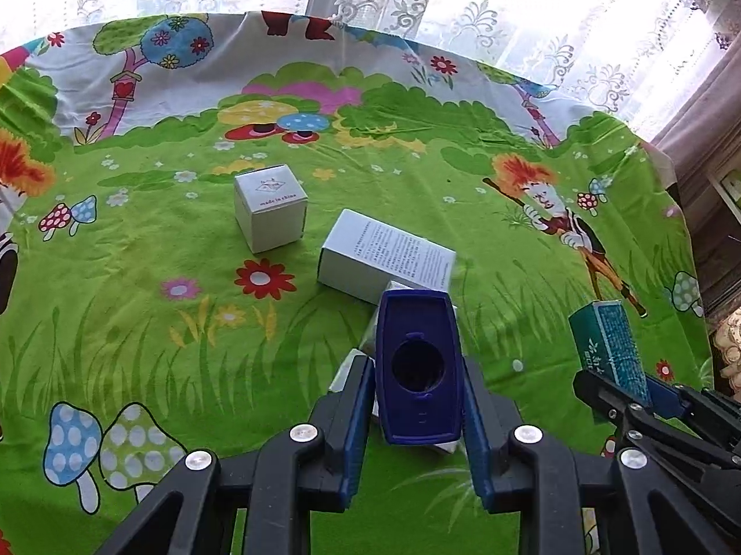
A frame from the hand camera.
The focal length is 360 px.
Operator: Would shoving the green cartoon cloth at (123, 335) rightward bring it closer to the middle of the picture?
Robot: yes
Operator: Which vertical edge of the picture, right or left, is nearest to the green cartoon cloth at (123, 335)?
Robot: left
